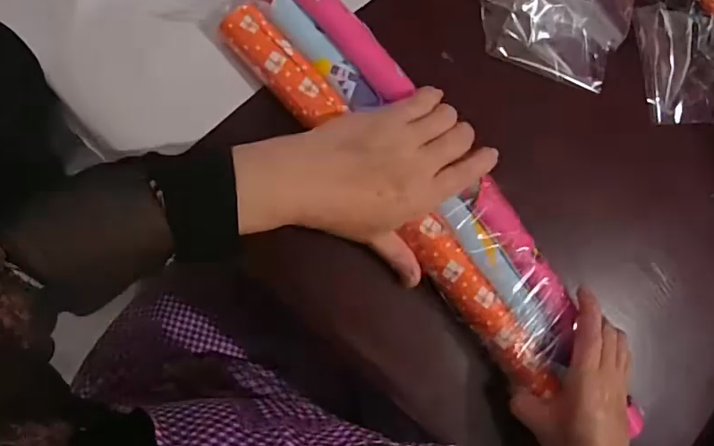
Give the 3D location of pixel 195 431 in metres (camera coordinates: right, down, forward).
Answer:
(-0.085, 0.113, 0.273)

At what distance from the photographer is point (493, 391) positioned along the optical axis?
408 mm

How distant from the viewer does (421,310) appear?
1.352 feet

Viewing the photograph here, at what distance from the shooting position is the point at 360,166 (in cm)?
34.4

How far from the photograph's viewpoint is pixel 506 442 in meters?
0.409

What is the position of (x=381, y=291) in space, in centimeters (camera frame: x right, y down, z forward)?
(1.9, 5.2, 41.8)

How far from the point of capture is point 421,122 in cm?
36.8

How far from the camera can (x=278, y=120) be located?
413 mm

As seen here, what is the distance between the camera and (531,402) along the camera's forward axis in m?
0.385

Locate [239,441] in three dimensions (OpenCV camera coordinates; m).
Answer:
(-0.060, 0.116, 0.271)

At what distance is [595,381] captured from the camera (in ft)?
1.170

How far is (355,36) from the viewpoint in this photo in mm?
384
